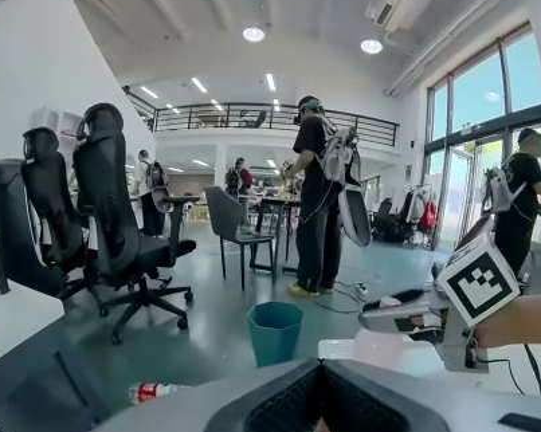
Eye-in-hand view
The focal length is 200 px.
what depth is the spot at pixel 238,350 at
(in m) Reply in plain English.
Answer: Estimated at 0.9 meters.
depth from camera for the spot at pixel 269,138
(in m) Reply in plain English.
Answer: The camera is 5.6 meters from the spot at pixel 269,138.
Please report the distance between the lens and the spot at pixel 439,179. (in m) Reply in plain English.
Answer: Close to 3.6 meters.
